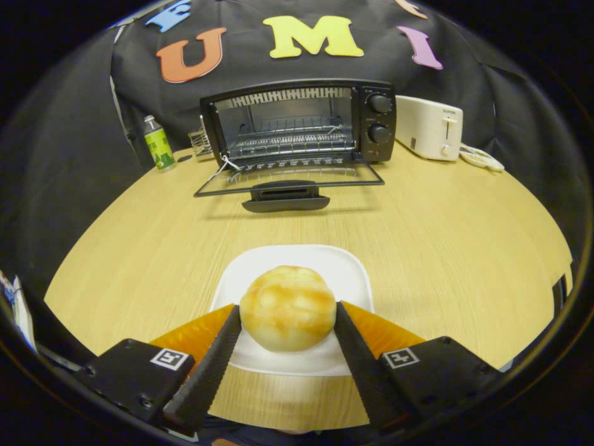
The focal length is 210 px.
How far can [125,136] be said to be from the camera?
54.9 cm

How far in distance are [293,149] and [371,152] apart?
13.2 cm

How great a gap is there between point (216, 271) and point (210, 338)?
0.114m

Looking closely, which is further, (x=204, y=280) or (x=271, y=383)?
(x=204, y=280)

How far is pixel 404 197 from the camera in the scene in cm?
26.8

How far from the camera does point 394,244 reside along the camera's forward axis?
0.659ft

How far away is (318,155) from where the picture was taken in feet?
1.056

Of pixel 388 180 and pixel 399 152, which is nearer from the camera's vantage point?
pixel 388 180

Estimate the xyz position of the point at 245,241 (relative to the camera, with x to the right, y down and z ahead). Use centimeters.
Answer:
(-5.7, 2.3, 22.8)

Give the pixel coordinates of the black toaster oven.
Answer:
(299,123)

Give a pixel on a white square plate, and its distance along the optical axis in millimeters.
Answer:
(350,269), 177 millimeters

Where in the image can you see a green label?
[158, 143]

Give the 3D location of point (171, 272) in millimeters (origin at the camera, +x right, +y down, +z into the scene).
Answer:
(-141, 63, 196)

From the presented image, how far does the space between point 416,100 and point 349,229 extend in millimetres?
359

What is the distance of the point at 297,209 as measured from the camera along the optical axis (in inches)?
10.32

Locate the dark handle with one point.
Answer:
(286, 197)

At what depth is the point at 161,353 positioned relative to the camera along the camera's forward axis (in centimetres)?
5.6

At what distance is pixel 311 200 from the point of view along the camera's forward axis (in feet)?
0.816

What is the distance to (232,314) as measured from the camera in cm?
12.1

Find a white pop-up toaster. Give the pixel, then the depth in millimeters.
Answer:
(429, 128), 313 millimeters

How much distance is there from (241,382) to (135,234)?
0.980 ft

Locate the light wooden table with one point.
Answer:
(448,247)

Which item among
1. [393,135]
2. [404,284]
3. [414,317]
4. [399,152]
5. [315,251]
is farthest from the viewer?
[399,152]
